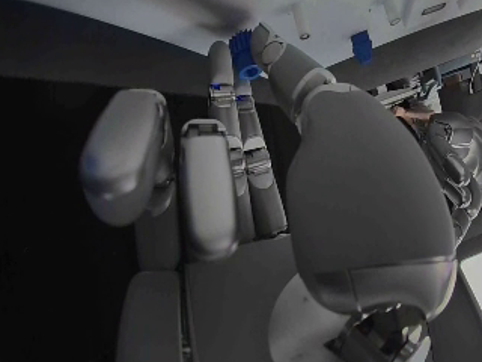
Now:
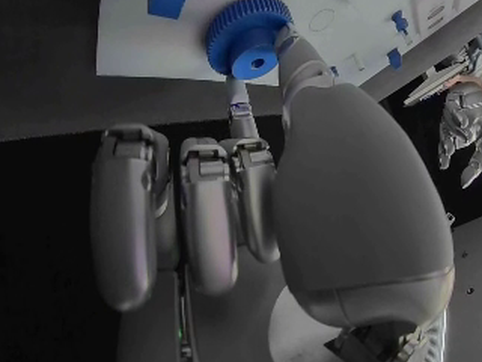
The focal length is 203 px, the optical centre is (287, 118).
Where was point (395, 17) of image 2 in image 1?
out of view
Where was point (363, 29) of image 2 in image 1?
out of view
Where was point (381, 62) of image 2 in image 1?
[339, 48]
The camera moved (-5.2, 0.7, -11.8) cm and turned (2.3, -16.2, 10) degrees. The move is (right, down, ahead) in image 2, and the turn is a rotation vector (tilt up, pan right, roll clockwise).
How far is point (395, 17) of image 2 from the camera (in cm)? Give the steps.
Match in image 1: out of view, so can't triangulate
Estimated depth ~ 18.6 cm
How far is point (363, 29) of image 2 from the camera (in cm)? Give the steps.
Match in image 1: out of view, so can't triangulate
Estimated depth ~ 19.3 cm
